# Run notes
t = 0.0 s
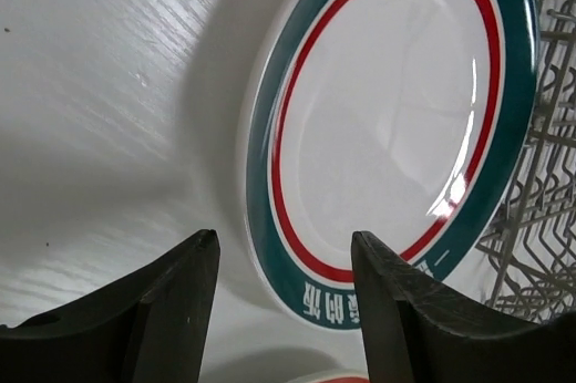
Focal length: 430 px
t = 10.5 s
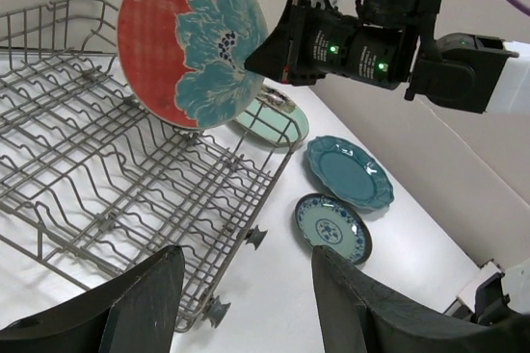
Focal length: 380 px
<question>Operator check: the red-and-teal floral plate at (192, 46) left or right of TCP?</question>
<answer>left</answer>
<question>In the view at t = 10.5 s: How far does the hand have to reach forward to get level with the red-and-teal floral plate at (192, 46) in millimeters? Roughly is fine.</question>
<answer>around 403 millimetres</answer>
